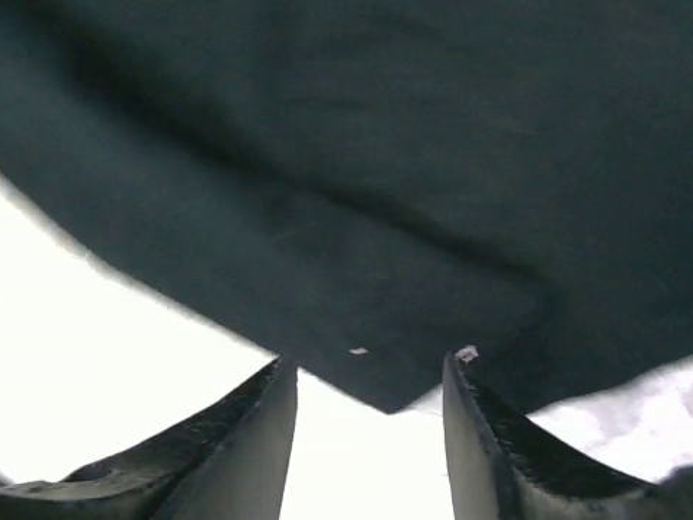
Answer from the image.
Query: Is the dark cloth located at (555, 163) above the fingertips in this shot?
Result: Yes.
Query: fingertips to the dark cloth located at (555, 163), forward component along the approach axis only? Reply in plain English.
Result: About 5.6 cm.
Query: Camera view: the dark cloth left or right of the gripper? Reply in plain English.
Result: Going by the photo, right.
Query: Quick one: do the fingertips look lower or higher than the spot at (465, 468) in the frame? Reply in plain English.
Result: The fingertips are higher in the frame.
